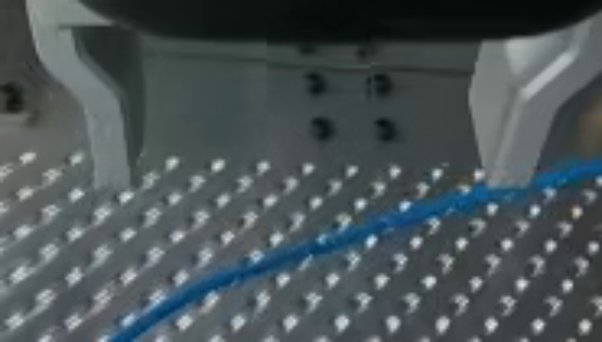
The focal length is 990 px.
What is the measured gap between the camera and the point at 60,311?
1.157 ft

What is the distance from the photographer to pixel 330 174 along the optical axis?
431mm

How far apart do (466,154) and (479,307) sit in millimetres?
87

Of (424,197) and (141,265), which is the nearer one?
(141,265)

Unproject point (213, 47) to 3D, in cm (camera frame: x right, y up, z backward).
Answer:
(-4.2, 6.0, -47.4)

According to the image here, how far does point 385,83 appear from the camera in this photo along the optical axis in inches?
18.99

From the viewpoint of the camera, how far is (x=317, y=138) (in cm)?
44.6

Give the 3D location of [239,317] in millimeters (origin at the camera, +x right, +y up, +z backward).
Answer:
(-23, -54, -370)

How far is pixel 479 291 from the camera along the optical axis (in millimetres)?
403

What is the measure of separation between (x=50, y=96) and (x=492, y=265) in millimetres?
203

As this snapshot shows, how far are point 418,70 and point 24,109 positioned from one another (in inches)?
7.72

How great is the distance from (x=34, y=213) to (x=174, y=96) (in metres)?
0.094

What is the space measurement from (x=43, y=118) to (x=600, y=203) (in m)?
0.250

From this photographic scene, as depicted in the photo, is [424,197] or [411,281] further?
[424,197]

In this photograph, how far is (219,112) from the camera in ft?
1.456

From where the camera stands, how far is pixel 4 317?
1.137 feet

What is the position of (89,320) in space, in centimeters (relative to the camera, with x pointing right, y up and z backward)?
(-7.6, -5.4, -35.4)

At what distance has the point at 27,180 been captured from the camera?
392mm

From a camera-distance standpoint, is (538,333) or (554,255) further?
(554,255)

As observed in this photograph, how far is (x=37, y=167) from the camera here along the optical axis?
398 mm

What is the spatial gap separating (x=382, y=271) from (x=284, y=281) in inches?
1.62
